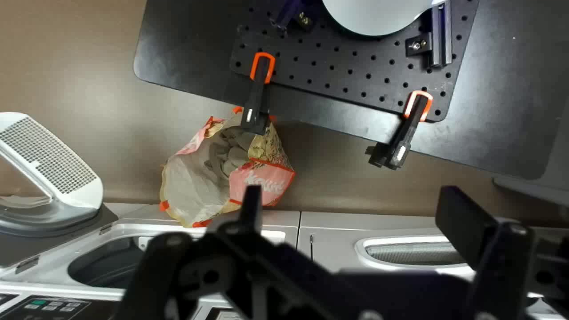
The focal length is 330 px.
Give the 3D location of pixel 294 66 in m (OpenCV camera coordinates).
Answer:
(0.010, -0.121, 0.418)

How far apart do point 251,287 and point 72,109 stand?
4.471 ft

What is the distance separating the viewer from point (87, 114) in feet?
3.922

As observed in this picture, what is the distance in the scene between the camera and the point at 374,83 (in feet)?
1.354

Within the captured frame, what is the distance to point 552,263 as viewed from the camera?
0.364 feet

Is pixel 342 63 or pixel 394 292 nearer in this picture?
pixel 394 292

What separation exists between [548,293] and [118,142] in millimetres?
1305

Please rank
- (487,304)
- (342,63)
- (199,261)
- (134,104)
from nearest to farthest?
(487,304), (199,261), (342,63), (134,104)

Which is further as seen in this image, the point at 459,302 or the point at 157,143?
the point at 157,143

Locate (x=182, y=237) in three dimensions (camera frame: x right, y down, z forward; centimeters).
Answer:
(-3.5, 2.6, 11.0)

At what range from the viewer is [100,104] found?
119.1 centimetres

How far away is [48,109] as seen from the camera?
1.199m

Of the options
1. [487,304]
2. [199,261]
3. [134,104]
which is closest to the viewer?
[487,304]

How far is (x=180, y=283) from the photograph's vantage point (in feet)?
0.316

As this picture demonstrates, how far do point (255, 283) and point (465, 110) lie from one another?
426mm

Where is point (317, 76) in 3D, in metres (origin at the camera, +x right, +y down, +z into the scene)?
(0.038, -0.108, 0.416)

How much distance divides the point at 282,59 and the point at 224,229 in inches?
13.41

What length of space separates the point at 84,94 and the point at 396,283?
1.370 m

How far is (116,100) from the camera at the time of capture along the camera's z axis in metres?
1.187

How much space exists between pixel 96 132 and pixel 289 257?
4.322 feet

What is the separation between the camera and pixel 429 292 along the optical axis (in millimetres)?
89

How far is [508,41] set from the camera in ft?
1.372
